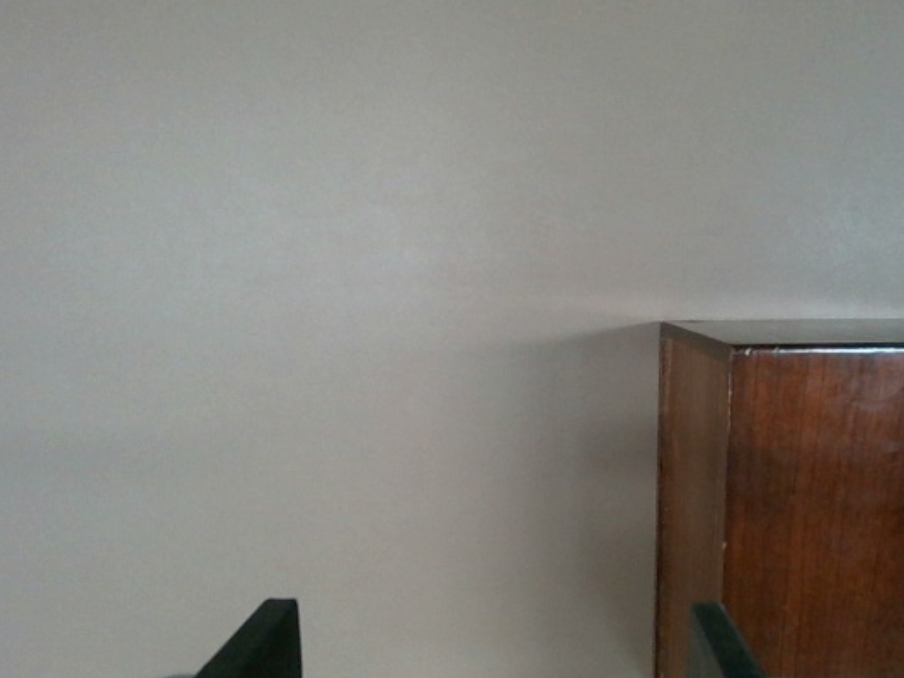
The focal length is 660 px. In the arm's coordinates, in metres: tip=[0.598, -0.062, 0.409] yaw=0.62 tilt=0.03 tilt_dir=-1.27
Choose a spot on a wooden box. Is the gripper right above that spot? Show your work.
Wooden box: at (867, 474)
Going straight down, the gripper lands at: (528, 400)
Error right in the image ≈ 0.194 m
Error up in the image ≈ -0.016 m
Image right, in the arm's axes = (cos(yaw), sin(yaw)) = (cos(0.62), sin(0.62)) = (0.814, 0.581)
Image up, in the arm's axes = (-sin(yaw), cos(yaw)) = (-0.581, 0.814)
Move = error right · image right + error up · image up = 0.194 · (0.814, 0.581) + (-0.016) · (-0.581, 0.814) = (0.167, 0.100) m
Target = tip + move = (0.598, -0.062) + (0.167, 0.100) = (0.765, 0.038) m
Length of the move = √(0.167² + 0.100²) = 0.195 m
Lined up (within 0.02 m)? 0.195 ≥ 0.02, so no
